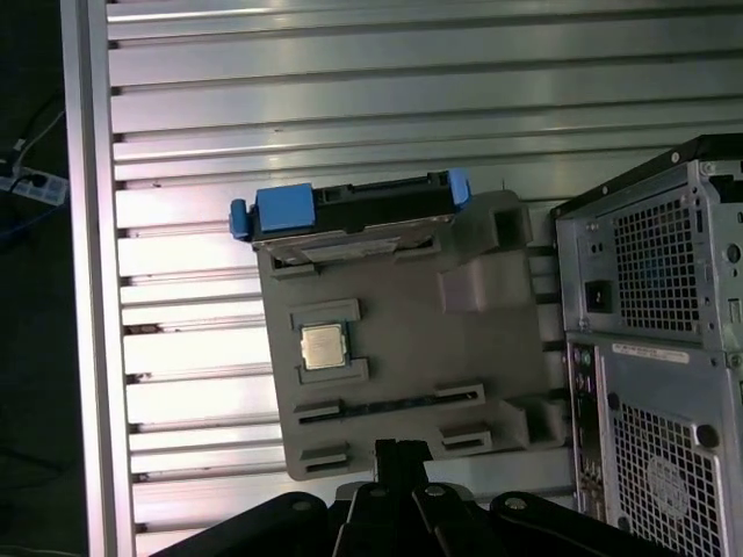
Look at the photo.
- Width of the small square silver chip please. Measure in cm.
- approximately 3.5 centimeters
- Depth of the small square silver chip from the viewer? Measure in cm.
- approximately 35.5 centimeters
